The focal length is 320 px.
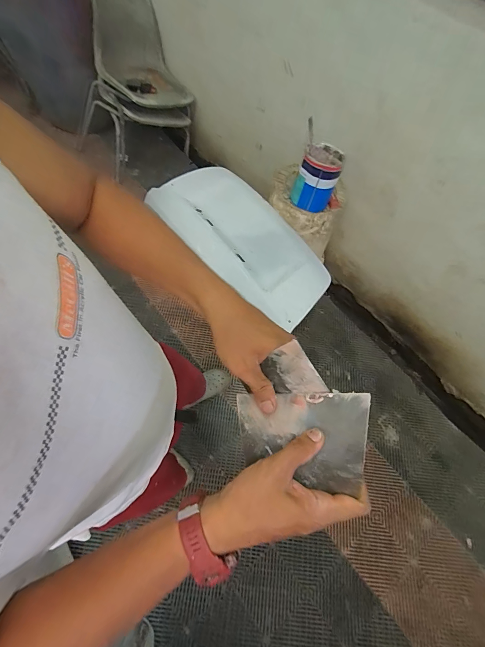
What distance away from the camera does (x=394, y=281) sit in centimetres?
147.5

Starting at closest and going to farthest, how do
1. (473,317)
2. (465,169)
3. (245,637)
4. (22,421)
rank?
(22,421)
(465,169)
(245,637)
(473,317)

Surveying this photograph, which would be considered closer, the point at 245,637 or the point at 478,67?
the point at 478,67

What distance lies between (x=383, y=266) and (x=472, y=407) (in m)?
0.844

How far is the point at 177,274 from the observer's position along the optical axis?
1.187 feet

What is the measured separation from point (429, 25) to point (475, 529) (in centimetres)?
178.2

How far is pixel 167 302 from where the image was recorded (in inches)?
64.11

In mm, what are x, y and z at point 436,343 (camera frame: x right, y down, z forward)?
(938, 95, 1521)

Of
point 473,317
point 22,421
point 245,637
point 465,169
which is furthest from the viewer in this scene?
point 473,317

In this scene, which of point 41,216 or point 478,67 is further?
point 478,67

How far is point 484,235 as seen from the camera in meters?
1.077

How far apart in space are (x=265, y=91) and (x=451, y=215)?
3.358ft

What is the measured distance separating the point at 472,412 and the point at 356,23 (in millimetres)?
1699

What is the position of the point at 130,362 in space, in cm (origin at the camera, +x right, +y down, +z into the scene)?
(-12.9, 4.5, 36.1)

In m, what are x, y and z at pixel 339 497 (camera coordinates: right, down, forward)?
(0.090, 0.163, 0.295)

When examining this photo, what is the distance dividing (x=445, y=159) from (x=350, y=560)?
1483mm

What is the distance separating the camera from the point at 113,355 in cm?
32.8

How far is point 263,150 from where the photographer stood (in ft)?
5.829

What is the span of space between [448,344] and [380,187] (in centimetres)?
78.8

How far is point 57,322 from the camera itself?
0.829 ft

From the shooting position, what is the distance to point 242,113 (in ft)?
5.644

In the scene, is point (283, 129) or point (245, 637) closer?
point (245, 637)

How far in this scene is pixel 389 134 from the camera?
1.095 metres
